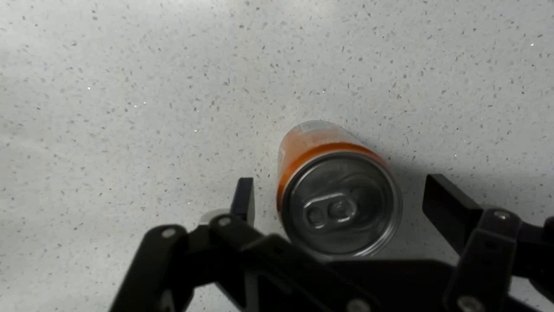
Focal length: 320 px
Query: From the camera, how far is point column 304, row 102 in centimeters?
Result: around 23 cm
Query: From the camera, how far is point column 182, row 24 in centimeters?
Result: around 22 cm
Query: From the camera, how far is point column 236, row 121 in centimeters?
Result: around 24 cm
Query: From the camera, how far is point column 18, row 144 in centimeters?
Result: around 24 cm
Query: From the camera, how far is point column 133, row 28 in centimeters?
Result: around 22 cm
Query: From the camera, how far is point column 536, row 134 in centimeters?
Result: around 24 cm
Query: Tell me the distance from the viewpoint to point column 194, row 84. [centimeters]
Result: around 23 cm
